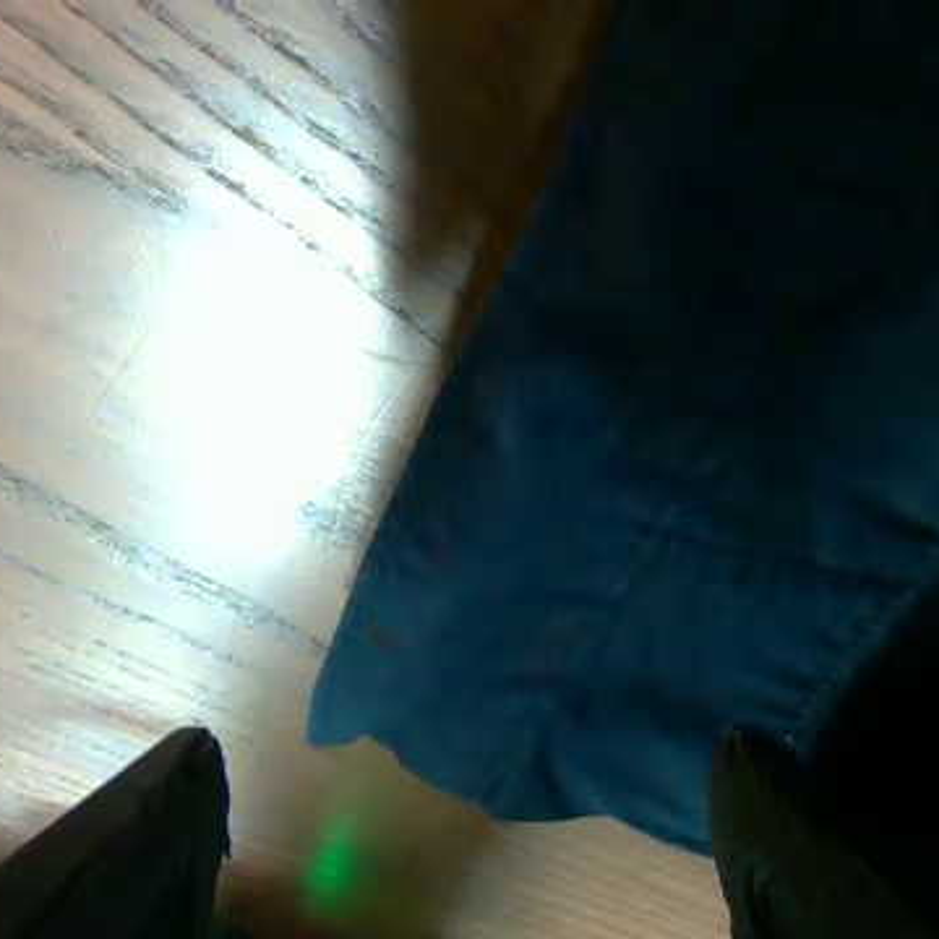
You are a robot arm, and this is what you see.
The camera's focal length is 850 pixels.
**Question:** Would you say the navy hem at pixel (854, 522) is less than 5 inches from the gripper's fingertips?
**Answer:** yes

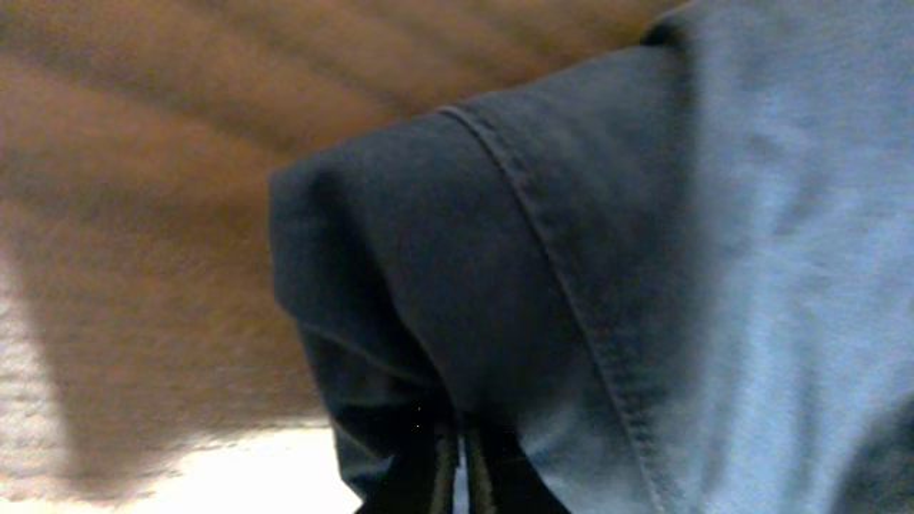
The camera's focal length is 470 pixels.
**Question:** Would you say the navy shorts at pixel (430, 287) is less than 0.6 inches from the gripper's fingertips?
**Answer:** no

